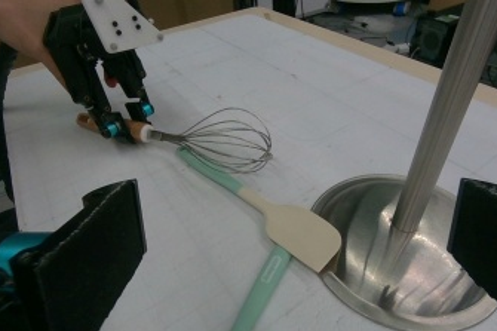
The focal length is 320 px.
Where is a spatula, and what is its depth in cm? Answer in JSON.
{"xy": [306, 236], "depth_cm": 24.9}
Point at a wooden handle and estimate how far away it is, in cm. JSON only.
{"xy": [140, 128], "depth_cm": 35.3}
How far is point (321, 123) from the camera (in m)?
0.382
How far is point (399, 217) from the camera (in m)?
0.239
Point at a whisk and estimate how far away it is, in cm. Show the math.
Location: (229, 141)
Opposite edges: (135, 140), (270, 140)
Size in pixels = 270 − 135 = 135 px
Actual size ≈ 15.0 cm
Distance from the camera = focal length × actual size / size in pixels = 320 × 15.0 / 135 = 35.6 cm
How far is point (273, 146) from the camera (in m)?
0.355
